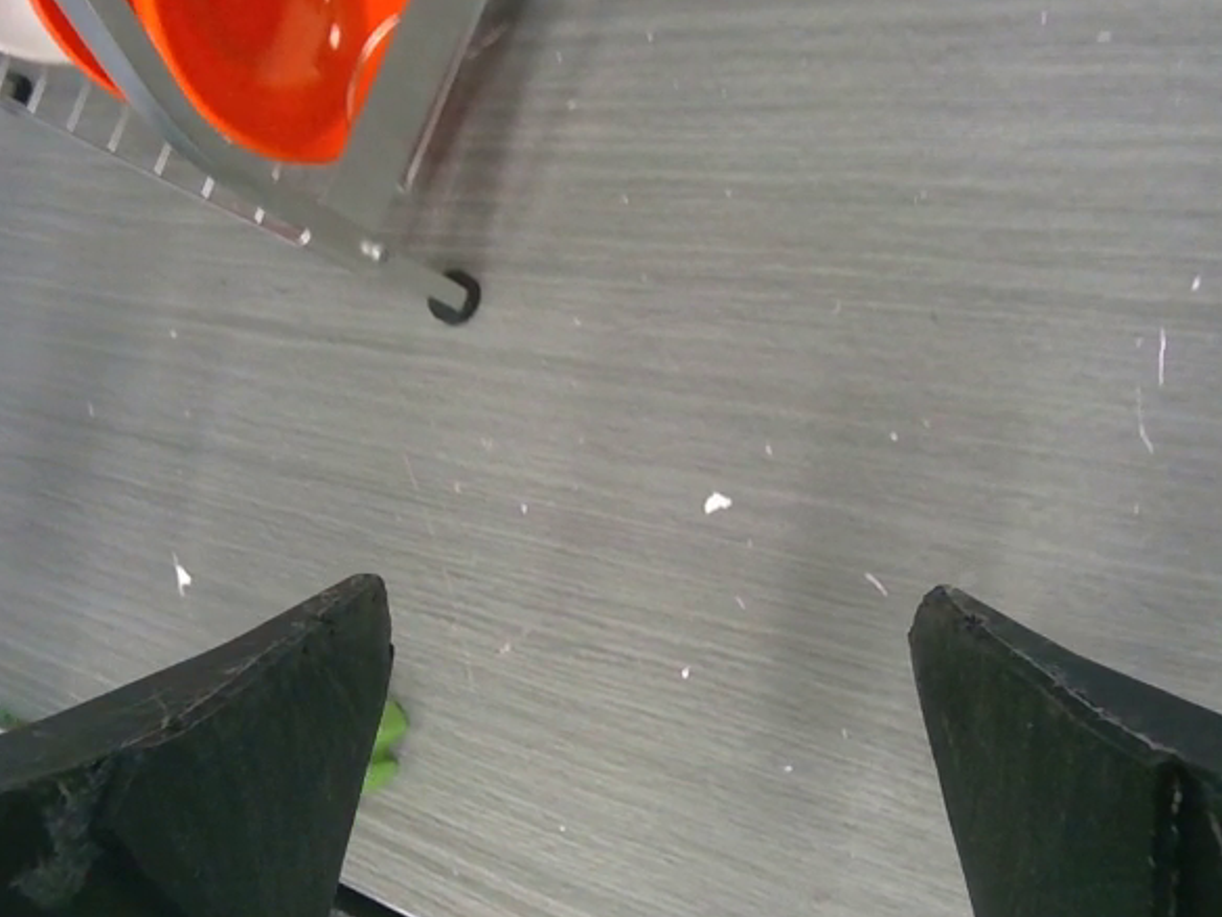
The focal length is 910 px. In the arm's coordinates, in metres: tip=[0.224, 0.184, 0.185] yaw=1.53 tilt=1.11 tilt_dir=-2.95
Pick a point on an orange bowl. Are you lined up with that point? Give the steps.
Orange bowl: at (275, 45)
Where the gripper would land, going straight down: (871, 633)
Offset right in the image ~ -0.199 m
Offset up in the image ~ 0.225 m
Image right, in the arm's axes = (cos(yaw), sin(yaw)) = (cos(1.53), sin(1.53)) = (0.041, 0.999)
Image up, in the arm's axes = (-sin(yaw), cos(yaw)) = (-0.999, 0.041)
Move = offset right * image right + offset up * image up = -0.199 * (0.041, 0.999) + 0.225 * (-0.999, 0.041) = (-0.233, -0.190) m
Target = tip + move = (0.224, 0.184) + (-0.233, -0.190) = (-0.009, -0.006) m
Distance to move = sqrt((-0.233)**2 + (-0.190)**2) = 0.301 m
Lined up (within 0.02 m)? 0.301 >= 0.02, so no
